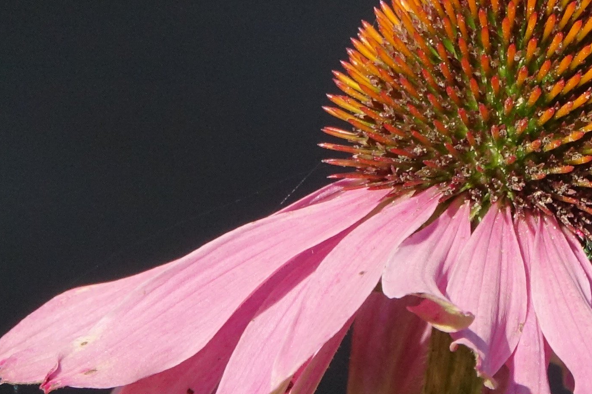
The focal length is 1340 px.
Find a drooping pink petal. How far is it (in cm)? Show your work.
Position in the image: (167, 299)
Opposite edges: (3, 378), (382, 192)
Size in pixels = sqrt((382 - 3)^2 + (378 - 192)^2) = 422 px
Actual size ≈ 3.6 cm
Depth = focal length * actual size / size in pixels = 1340 * 3.6 / 422 = 11.4 cm
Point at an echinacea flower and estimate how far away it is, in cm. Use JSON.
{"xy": [501, 268], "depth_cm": 11.7}
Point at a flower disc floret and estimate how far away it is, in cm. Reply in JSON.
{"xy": [522, 80], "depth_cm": 13.5}
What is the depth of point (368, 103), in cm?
13.9
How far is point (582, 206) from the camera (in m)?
0.131
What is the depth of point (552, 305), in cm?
11.4
